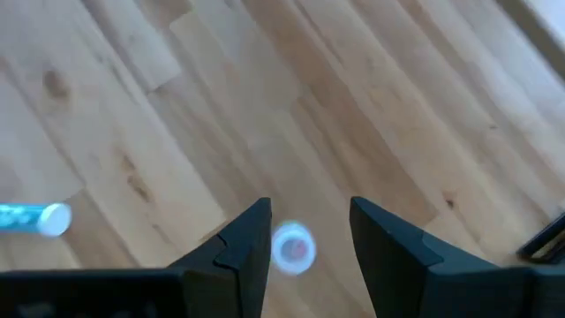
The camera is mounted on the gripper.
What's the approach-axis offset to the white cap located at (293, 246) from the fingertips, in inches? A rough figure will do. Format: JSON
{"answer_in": 3}
